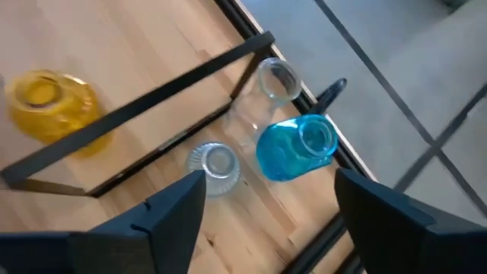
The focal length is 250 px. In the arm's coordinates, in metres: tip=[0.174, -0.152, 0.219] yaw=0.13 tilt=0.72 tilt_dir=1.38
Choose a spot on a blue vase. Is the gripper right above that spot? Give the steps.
Blue vase: at (296, 148)
Going straight down, the gripper lands at: (208, 205)
Offset right in the image ≈ 0.079 m
Offset up in the image ≈ 0.056 m
Image right, in the arm's axes = (cos(yaw), sin(yaw)) = (cos(0.13), sin(0.13)) = (0.992, 0.130)
Image up, in the arm's axes = (-sin(yaw), cos(yaw)) = (-0.130, 0.992)
Move = offset right × image right + offset up × image up = 0.079 × (0.992, 0.130) + 0.056 × (-0.130, 0.992) = (0.071, 0.066) m
New position = tip + move = (0.174, -0.152) + (0.071, 0.066) = (0.245, -0.086) m
Length of the move = √(0.071² + 0.066²) = 0.097 m
Lined up (within 0.02 m)? 0.097 ≥ 0.02, so no
